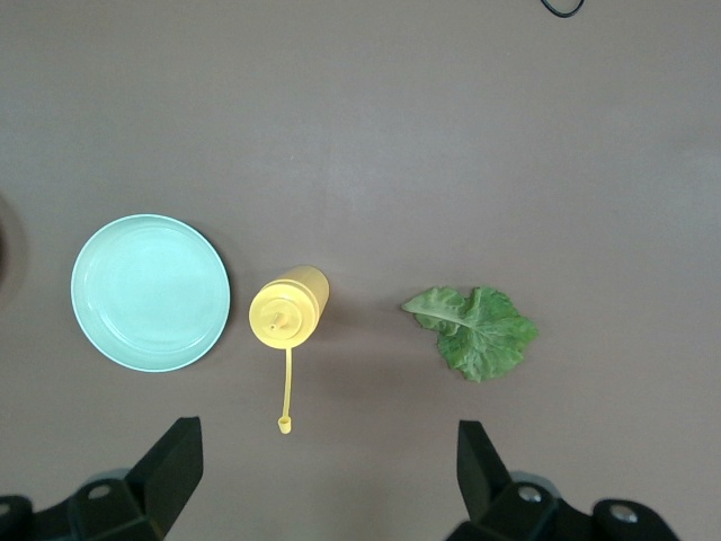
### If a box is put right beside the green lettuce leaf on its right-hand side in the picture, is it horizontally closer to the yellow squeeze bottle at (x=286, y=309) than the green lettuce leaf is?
no

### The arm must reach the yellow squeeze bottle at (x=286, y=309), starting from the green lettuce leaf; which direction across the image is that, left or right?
left

